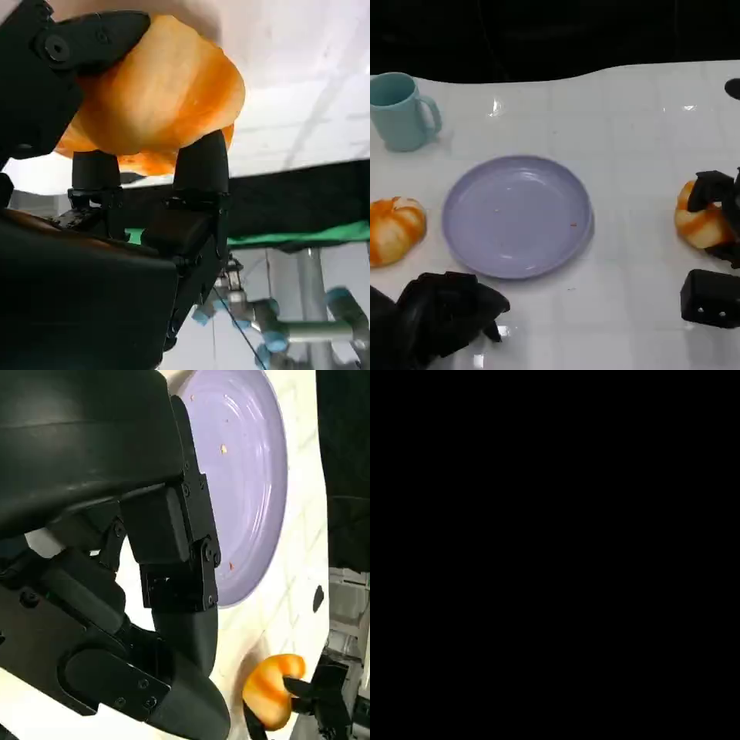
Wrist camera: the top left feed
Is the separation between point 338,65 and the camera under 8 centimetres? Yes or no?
No
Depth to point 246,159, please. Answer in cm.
The camera is 38.0 centimetres from point 246,159.
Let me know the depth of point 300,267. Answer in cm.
Estimated at 156.9 centimetres.
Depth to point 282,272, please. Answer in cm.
Point 282,272 sits about 160.6 centimetres away.
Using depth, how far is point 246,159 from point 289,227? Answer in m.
It's about 0.415 metres.
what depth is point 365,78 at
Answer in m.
0.196 metres or so.
